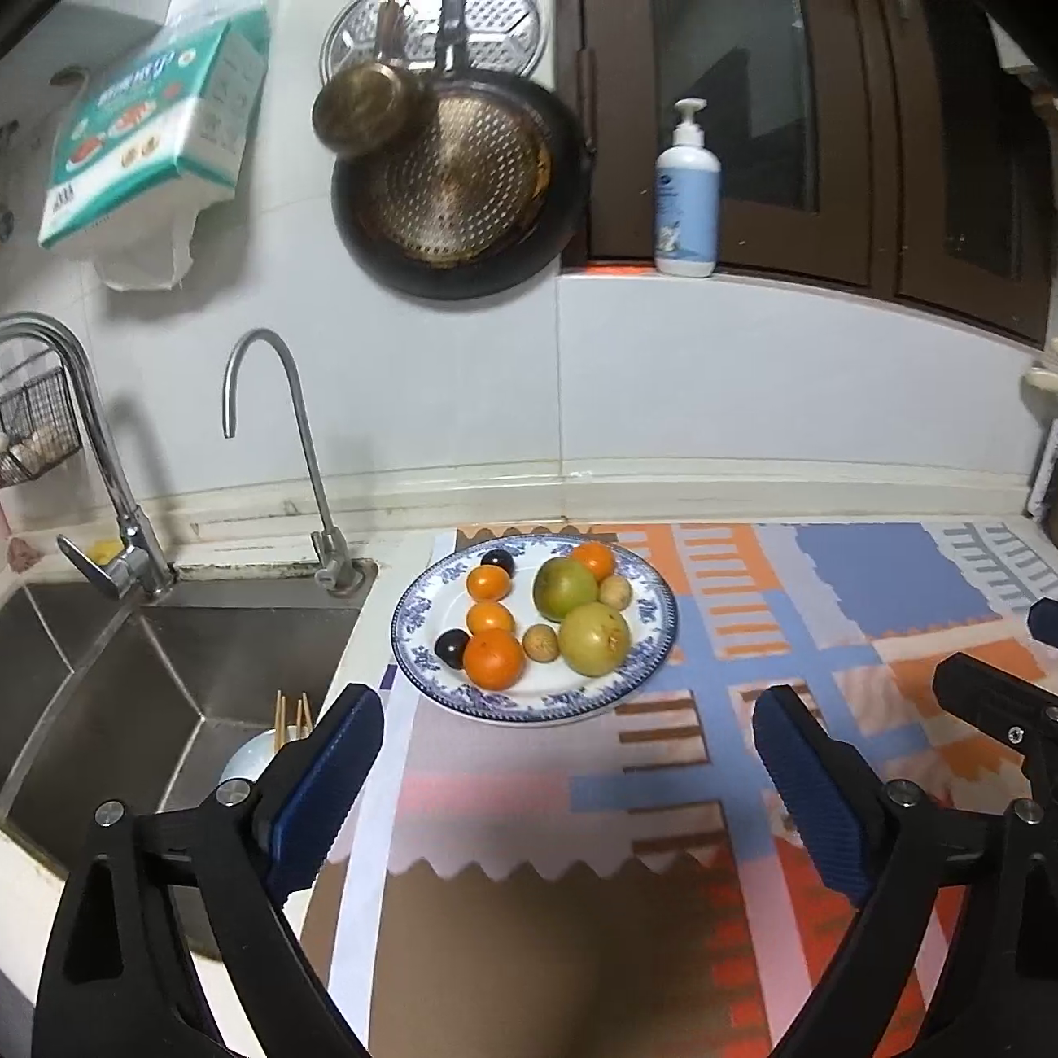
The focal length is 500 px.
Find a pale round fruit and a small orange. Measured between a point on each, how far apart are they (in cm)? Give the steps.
Pale round fruit: at (594, 633), depth ≈ 31.7 cm
Small orange: at (589, 553), depth ≈ 41.1 cm
Offset across the image ≈ 5.1 cm
Depth offset = 41.1 - 31.7 = 9.4 cm
Straight-line distance = √(offset across the image² + depth offset²) = √(5.1² + 9.4²) = 10.7 cm
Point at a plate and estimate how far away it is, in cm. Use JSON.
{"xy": [553, 692], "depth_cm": 32.2}
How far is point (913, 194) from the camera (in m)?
0.38
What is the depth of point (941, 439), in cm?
49.6
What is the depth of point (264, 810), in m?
0.06
